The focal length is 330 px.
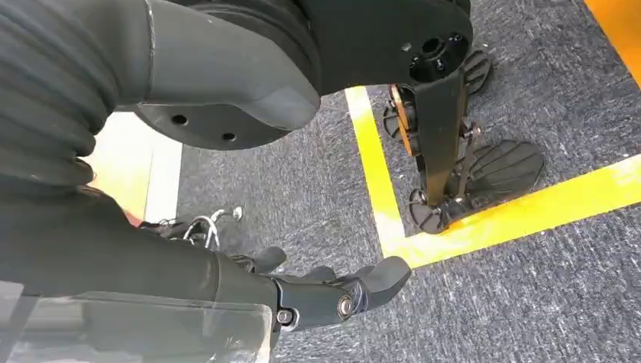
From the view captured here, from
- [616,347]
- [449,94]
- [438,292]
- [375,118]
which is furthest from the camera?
[375,118]

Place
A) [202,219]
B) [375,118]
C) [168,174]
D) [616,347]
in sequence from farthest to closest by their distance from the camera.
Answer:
1. [168,174]
2. [202,219]
3. [375,118]
4. [616,347]

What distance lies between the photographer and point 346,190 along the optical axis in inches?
36.31

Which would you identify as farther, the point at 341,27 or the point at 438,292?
the point at 438,292

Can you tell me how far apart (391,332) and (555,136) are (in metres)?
0.520

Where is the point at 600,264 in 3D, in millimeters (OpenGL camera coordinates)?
(439, -131, -512)

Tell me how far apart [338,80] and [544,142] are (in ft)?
1.690

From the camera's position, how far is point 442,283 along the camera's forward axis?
0.680 metres

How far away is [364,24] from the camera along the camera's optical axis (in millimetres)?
238

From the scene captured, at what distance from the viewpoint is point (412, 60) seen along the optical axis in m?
0.286

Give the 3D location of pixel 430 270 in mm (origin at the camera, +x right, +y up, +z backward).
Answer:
(236, -192, -705)

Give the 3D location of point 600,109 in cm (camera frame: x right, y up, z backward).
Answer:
(47.7, 12.2, -55.7)

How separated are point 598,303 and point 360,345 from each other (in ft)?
1.588

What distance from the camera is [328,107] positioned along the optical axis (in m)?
1.051

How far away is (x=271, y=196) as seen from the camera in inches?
45.14

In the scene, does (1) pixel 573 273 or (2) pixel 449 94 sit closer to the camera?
(2) pixel 449 94

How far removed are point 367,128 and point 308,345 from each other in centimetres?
61.4

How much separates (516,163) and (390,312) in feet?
1.367

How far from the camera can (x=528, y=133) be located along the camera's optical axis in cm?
62.7

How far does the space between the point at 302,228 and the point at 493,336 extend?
0.573m

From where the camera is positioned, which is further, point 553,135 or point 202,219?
point 202,219

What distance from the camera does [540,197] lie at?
23.20 inches

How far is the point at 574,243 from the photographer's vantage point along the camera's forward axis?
540mm
